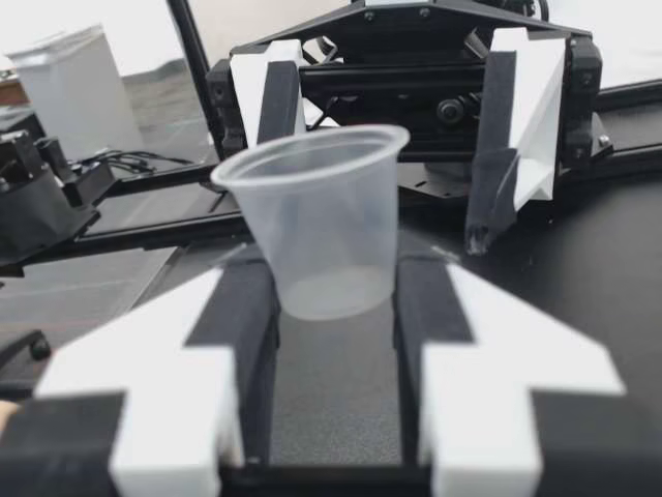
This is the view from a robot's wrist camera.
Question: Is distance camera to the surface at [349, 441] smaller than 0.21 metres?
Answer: Nope.

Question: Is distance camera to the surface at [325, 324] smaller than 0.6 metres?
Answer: Yep.

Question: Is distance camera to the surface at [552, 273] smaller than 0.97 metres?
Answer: Yep.

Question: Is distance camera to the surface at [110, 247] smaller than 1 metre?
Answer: Yep.

